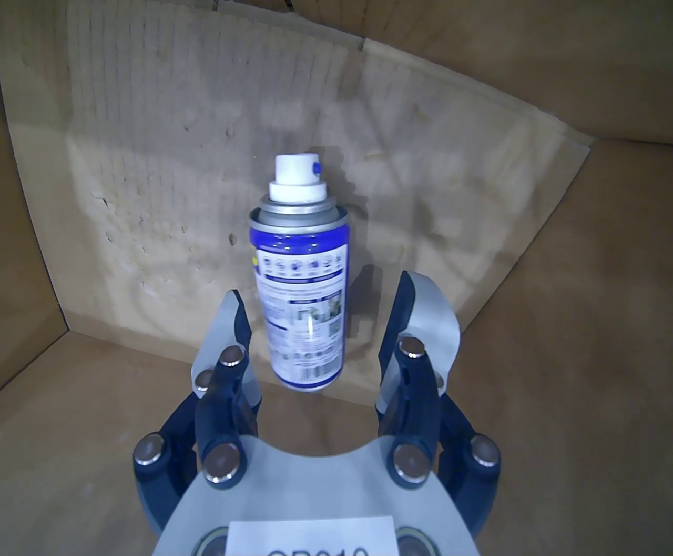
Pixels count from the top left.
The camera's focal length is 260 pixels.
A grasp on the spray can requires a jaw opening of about 3.9 cm.
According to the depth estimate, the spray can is 9.3 cm from the camera.
